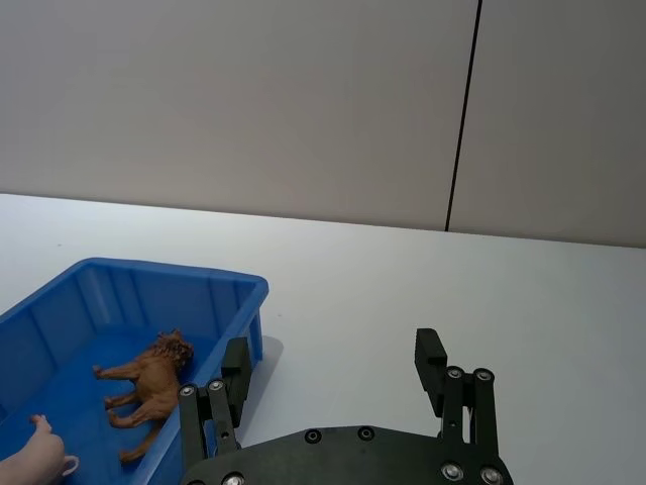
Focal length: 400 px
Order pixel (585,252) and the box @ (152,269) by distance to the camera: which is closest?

the box @ (152,269)

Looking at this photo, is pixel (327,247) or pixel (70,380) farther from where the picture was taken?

pixel (327,247)

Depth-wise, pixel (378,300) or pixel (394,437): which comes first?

pixel (394,437)

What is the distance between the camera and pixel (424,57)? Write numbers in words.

four hundred fifty-seven millimetres

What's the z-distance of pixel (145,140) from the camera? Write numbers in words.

five hundred eighty-nine millimetres

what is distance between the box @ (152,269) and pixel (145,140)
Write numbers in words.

three hundred twenty-six millimetres

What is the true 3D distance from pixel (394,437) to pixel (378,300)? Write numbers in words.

three hundred seven millimetres

